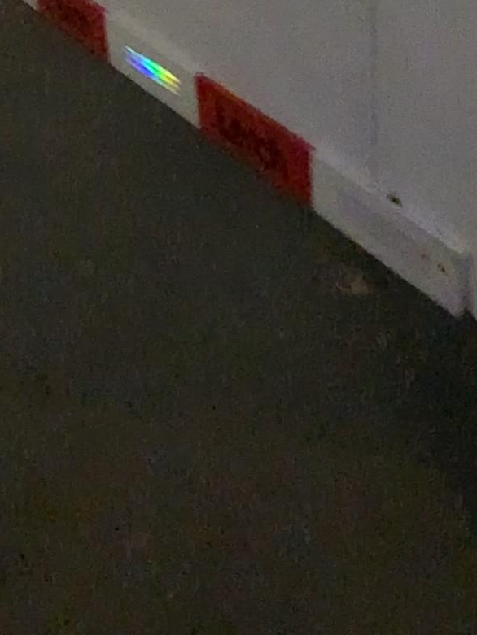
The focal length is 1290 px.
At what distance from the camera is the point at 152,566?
195cm

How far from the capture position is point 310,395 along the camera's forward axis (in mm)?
2244

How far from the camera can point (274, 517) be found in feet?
6.61

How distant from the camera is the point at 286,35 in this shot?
2.64 metres

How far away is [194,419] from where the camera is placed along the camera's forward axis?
87.1 inches

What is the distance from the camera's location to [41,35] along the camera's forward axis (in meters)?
3.65

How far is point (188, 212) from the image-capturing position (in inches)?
109
